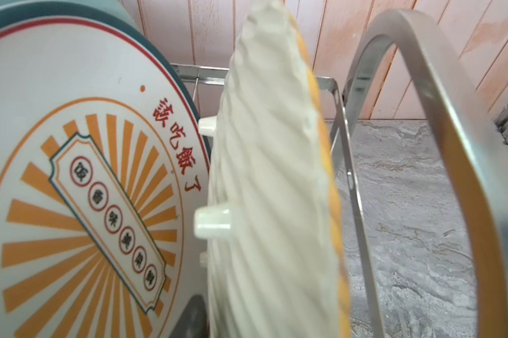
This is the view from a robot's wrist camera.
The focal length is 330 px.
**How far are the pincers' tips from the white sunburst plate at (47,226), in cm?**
7.0cm

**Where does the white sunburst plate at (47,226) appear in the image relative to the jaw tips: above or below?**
above

